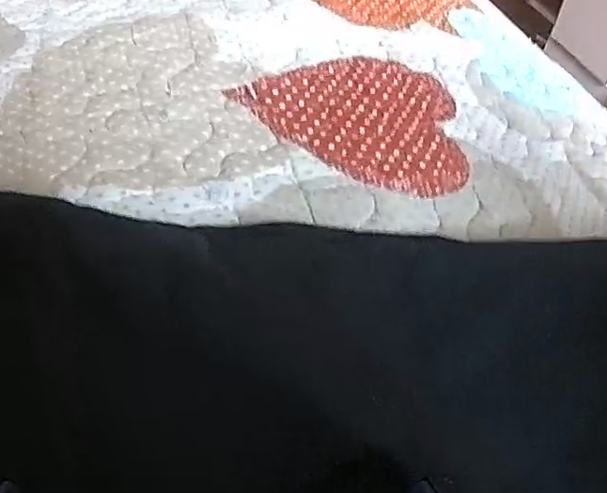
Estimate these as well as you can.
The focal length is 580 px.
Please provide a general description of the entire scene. The upper part of the image shows a light-coloured quilted fabric decorated with heart shapes, including a red one covered in pale dots. A plain black fabric item fills the lower part of the view and lies across the quilted surface. Part of a pale object and a dark brown area are visible at the upper right corner.
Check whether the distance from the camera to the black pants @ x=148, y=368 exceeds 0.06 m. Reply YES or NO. YES
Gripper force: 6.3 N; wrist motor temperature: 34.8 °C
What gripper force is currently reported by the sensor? 6.3 N
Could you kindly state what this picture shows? The picture shows a piece of black fabric on a quilted, heart-patterned cover.
